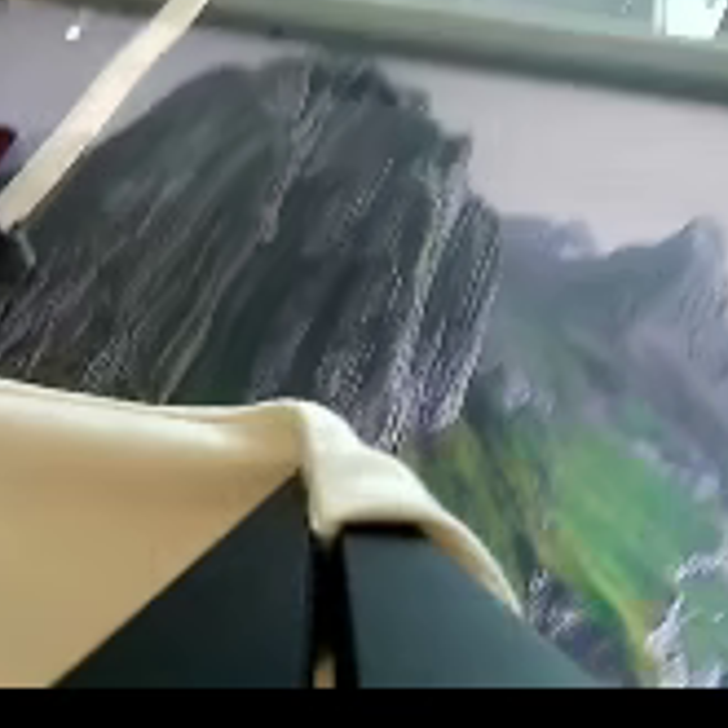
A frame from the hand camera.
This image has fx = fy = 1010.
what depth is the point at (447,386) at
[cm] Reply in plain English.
The point at (447,386) has a depth from the camera of 82.0 cm.
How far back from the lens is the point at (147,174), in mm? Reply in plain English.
The camera is separated from the point at (147,174) by 1023 mm.
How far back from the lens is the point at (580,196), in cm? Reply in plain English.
From where the picture was taken, the point at (580,196) is about 94.7 cm away.
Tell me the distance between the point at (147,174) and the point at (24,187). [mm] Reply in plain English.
The distance from the point at (147,174) to the point at (24,187) is 132 mm.
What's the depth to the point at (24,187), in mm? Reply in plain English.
From where the picture was taken, the point at (24,187) is about 1030 mm away.
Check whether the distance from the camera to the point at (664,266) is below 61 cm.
No.
